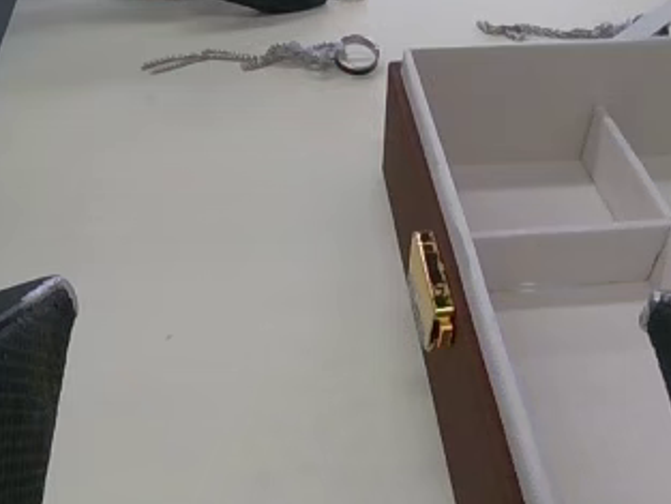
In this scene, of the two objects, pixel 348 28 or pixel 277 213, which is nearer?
pixel 277 213

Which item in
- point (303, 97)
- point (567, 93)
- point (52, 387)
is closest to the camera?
point (52, 387)

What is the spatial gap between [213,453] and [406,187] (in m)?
0.11

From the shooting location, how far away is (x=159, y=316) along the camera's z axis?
0.29 m

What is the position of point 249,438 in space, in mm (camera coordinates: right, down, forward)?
(-26, 57, 250)

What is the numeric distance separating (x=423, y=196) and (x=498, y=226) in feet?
0.20

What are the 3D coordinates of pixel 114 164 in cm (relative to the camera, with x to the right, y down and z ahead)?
(-9.5, -3.6, 35.2)

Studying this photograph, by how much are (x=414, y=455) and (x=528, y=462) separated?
0.07 meters

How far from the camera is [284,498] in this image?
0.770 ft

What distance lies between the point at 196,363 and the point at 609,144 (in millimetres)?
176

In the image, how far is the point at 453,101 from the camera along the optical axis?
0.32 metres

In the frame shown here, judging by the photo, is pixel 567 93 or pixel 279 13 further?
pixel 279 13

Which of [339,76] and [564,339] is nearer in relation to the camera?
[564,339]

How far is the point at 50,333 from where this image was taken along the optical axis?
0.09 metres

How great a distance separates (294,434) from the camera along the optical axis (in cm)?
25.1

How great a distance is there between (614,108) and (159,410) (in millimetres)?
208

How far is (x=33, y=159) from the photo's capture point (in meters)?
0.35

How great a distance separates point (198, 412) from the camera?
0.26 meters

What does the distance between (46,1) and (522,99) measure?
282mm

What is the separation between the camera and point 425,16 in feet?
1.48

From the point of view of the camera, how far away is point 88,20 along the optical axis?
0.44m

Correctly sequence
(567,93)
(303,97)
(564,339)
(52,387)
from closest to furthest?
(52,387)
(564,339)
(567,93)
(303,97)

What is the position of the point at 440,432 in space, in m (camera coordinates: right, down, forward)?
(0.031, 0.054, 0.250)
